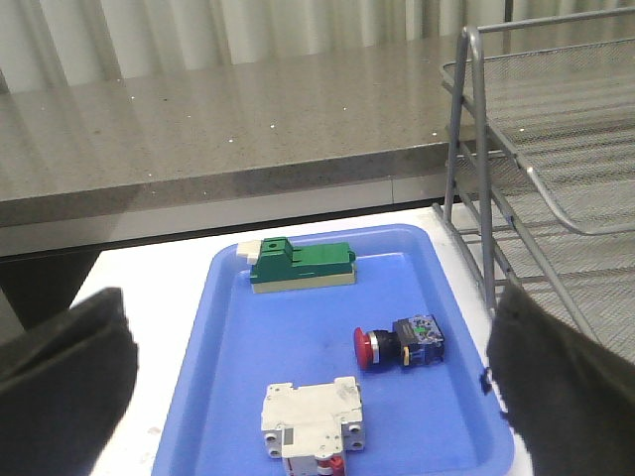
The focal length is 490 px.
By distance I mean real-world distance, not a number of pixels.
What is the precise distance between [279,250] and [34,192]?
363 mm

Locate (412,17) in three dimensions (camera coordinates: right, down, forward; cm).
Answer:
(21.8, -46.2, 113.9)

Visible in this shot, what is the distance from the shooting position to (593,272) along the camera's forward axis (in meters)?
0.51

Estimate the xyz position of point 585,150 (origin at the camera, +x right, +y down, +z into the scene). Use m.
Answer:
(0.238, -0.059, 0.437)

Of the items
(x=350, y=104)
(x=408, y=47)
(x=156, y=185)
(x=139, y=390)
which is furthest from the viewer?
(x=408, y=47)

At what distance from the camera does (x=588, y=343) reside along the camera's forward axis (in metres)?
0.07

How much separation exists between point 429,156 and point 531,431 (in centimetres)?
57.7

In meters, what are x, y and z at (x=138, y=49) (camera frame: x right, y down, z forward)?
(-0.421, -0.391, 1.149)

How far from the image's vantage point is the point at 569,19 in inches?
16.54

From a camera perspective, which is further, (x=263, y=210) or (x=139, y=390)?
(x=263, y=210)

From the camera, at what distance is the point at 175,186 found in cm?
64.9

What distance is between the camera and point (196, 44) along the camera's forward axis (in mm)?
1153

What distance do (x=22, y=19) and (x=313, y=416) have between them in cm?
118.7

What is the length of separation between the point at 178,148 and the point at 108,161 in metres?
0.10

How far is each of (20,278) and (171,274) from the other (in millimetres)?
266

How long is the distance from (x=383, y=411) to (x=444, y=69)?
15.83 inches

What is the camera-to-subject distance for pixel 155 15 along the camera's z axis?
1.12 metres

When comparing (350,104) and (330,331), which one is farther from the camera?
(350,104)

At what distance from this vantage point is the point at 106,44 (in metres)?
1.17

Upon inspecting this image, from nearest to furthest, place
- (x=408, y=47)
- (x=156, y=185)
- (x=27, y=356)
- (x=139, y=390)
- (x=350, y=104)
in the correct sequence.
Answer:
(x=27, y=356) < (x=139, y=390) < (x=156, y=185) < (x=350, y=104) < (x=408, y=47)

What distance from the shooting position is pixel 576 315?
337mm

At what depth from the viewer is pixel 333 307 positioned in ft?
1.71
